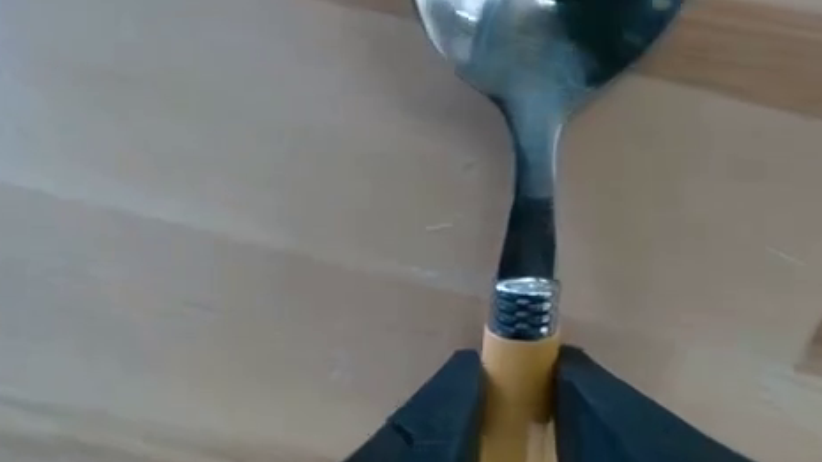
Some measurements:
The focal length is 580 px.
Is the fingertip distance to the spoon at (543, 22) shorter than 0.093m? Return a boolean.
true
